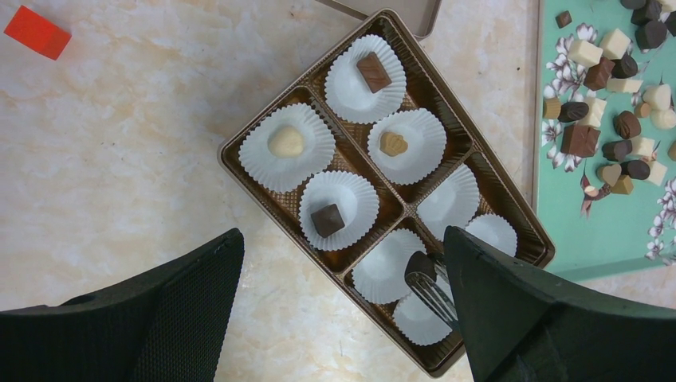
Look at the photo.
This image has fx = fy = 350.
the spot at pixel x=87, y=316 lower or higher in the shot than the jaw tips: Lower.
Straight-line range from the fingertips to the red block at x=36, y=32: 29.2 centimeters.
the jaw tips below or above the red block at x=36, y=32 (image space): Below.
